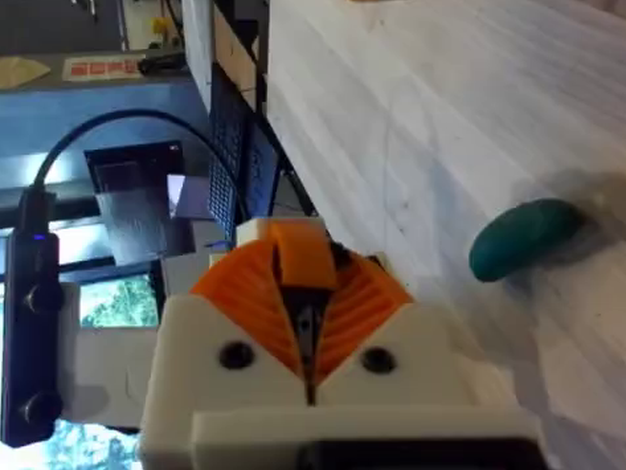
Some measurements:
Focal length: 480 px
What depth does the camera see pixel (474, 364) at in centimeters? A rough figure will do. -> Estimated at 37 centimetres.
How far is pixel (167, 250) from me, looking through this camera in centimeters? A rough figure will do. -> I'd estimate 214 centimetres.
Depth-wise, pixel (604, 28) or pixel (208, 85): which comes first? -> Pixel (604, 28) is closer to the camera.
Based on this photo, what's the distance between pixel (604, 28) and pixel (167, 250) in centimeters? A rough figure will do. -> It comes to 207 centimetres.
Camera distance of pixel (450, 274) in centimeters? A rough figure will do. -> It's 38 centimetres away.
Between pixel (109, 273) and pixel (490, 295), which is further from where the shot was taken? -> The more distant is pixel (109, 273).
